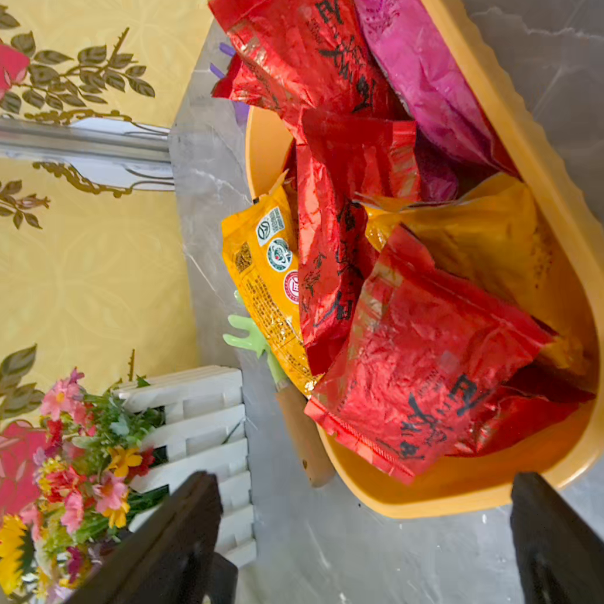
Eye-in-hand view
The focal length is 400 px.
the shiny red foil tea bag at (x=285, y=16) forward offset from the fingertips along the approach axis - 5.5 inches
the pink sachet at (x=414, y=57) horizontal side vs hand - right
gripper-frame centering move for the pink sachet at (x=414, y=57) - 0.9 inches to the right, then 3.4 inches up
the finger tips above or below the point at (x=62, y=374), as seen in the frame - below
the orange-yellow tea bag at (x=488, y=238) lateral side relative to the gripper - right
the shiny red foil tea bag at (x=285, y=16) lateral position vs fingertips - 1.3 inches to the left
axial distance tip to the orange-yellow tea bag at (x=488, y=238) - 1.7 inches
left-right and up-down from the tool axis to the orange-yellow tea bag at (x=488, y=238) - 1.5 inches to the right, then 1.7 inches up
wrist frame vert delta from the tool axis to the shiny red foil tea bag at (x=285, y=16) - 4.0 inches up
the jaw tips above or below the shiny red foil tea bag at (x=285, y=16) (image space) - below
